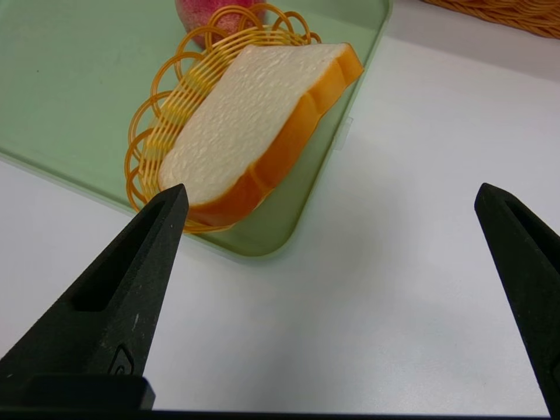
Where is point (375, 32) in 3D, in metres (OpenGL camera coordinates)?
(0.083, 0.153, -0.324)

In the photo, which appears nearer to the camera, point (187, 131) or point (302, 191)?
point (187, 131)

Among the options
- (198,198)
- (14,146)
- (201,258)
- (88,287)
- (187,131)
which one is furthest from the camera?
(14,146)

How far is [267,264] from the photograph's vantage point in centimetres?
28.3

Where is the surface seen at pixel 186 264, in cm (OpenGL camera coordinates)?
(-7.1, -4.2, -29.2)

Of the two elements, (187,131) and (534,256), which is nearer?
(534,256)

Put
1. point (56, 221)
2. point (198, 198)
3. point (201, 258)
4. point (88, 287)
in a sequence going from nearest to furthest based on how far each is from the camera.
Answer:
point (88, 287) → point (198, 198) → point (201, 258) → point (56, 221)

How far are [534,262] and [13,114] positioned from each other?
1.365 feet

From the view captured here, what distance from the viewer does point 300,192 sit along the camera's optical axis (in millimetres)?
294

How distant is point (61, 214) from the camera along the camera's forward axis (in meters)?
0.320

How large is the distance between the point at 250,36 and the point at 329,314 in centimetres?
21.7

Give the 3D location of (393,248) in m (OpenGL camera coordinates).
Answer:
(0.083, -0.028, -0.272)

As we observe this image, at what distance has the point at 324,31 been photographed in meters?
0.331

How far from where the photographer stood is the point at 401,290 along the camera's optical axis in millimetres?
263

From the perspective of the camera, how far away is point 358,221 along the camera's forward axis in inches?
11.09

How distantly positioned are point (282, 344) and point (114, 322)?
20.9 centimetres

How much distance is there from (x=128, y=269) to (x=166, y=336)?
0.217m

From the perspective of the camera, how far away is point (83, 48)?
36.3cm

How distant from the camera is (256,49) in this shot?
0.912ft

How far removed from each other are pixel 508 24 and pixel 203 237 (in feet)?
1.003

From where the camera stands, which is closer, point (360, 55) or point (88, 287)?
point (88, 287)

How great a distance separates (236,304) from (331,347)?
0.245ft

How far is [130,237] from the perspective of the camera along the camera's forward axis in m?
0.095
